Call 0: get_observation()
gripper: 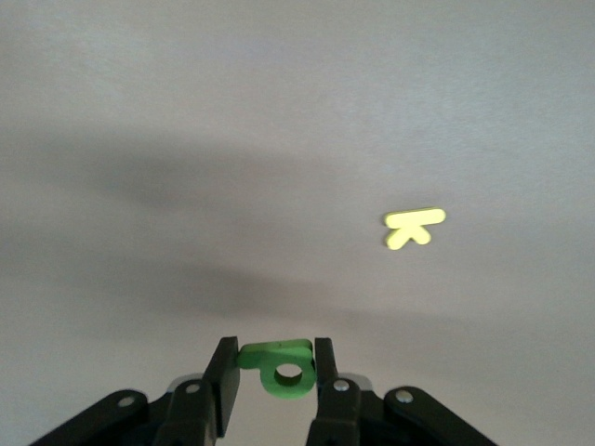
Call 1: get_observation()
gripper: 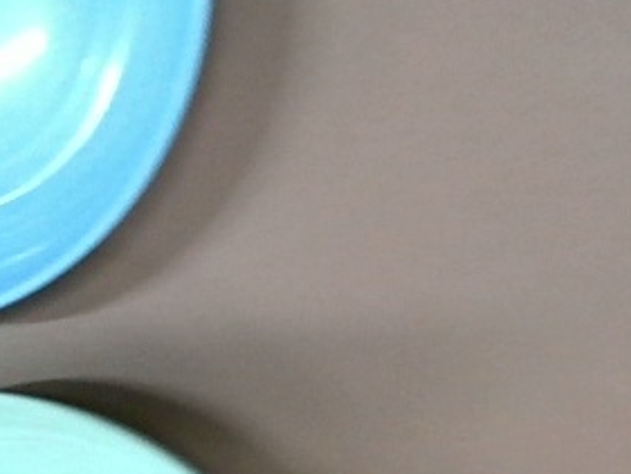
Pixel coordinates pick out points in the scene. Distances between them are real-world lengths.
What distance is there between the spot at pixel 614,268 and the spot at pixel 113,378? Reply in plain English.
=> About 6.0 inches, straight-line.
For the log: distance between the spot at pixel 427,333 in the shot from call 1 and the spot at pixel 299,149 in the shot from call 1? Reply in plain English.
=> Roughly 2.5 inches in a straight line.
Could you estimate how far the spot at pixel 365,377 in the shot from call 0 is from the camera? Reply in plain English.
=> Depth: 9.7 inches.
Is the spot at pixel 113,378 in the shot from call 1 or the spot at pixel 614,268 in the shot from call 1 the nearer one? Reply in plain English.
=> The spot at pixel 614,268 in the shot from call 1, I think.
